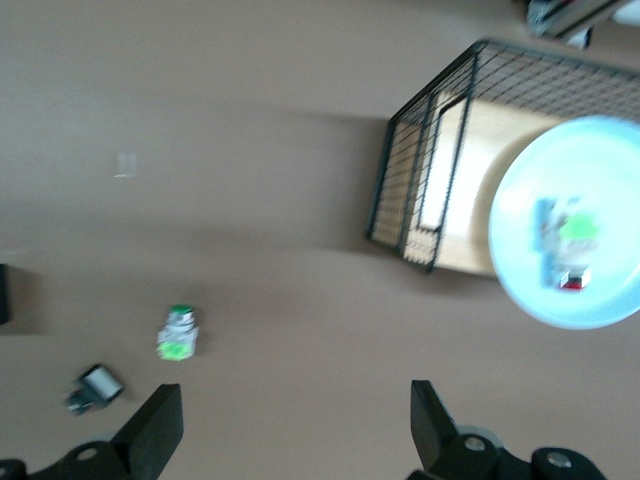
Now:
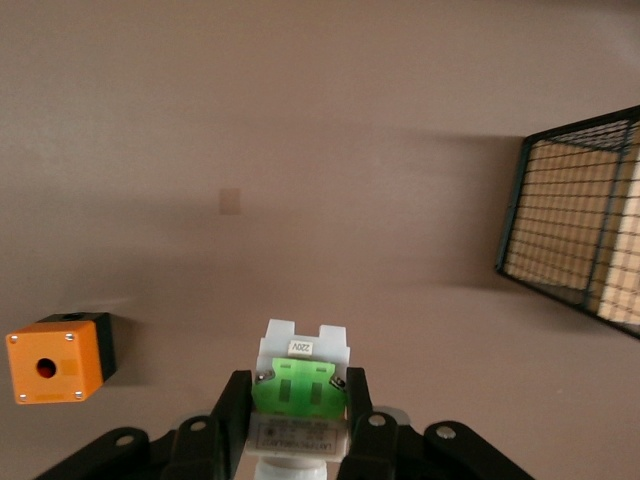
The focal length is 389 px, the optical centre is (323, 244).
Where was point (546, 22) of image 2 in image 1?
[406, 21]
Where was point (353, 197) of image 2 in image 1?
[237, 165]
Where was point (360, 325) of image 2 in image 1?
[243, 282]
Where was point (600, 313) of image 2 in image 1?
[403, 253]
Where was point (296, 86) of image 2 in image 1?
[186, 63]
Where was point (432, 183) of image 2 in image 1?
[308, 156]
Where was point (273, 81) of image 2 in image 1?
[166, 57]
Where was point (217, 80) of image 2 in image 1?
[114, 53]
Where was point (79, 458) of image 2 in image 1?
on the gripper
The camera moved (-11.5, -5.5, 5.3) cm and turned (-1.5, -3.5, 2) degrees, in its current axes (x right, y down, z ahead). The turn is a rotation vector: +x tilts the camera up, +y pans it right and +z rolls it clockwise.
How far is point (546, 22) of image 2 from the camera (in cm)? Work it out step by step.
Same point in image 1: (406, 21)
Lens distortion: small
Corrected for the turn = (406, 21) rotated by (1.5, 3.5, -2) degrees = (424, 1)
Disparity in x = 424 − 546 = -122 px
Pixels from centre = 424 − 323 = 101 px
Depth = (focal length × move right − pixels from centre × move ahead) ÷ disparity = (389 × (-11.5) − 101 × 5.3) ÷ (-122) = (-4473.5 − 535.3) ÷ (-122) = -5008.8 ÷ (-122) = 41.1 cm
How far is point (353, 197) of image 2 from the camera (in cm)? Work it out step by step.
Same point in image 1: (237, 165)
Lens distortion: small
Corrected for the turn = (237, 165) rotated by (1.5, 3.5, -2) degrees = (258, 158)
Disparity in x = 258 − 353 = -95 px
Pixels from centre = 258 − 323 = -65 px
Depth = (focal length × move right − pixels from centre × move ahead) ÷ disparity = (389 × (-11.5) − (-65) × 5.3) ÷ (-95) = (-4473.5 − (-344.5)) ÷ (-95) = -4129 ÷ (-95) = 43.5 cm
